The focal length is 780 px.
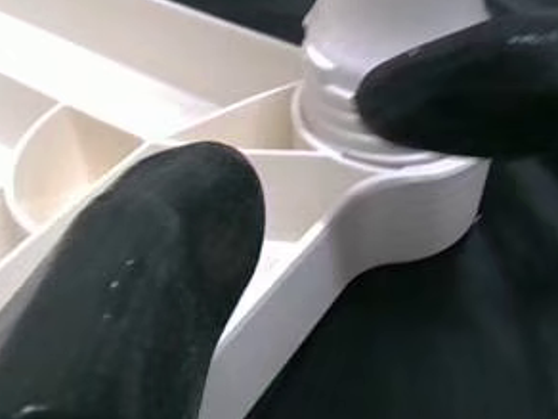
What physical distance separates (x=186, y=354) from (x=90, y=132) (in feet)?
0.407

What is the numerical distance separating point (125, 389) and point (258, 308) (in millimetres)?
81

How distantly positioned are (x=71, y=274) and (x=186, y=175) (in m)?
0.020

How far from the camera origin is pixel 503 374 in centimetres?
15.3

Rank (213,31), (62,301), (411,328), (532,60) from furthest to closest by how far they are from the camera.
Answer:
(213,31) → (411,328) → (532,60) → (62,301)

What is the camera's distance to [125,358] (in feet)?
0.215

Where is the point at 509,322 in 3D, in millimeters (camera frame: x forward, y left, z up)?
(161, -48, -24)

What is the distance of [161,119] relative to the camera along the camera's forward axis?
0.693 feet

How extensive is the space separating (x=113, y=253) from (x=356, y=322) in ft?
0.338

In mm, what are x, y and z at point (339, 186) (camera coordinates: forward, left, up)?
(165, -13, 5)

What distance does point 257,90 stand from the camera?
203mm

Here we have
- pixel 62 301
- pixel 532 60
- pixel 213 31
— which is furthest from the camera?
pixel 213 31

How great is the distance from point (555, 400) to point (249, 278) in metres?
0.086

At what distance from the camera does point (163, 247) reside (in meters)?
0.071

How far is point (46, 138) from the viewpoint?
0.184 meters

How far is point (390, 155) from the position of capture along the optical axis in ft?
0.529

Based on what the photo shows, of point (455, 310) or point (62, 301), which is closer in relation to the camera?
point (62, 301)

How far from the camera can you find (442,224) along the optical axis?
6.69 inches

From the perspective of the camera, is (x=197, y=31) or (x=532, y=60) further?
(x=197, y=31)

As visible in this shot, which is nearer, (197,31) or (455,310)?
(455,310)

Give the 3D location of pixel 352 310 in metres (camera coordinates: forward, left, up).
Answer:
(0.168, -0.016, -0.021)

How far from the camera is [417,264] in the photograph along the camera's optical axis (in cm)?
17.5
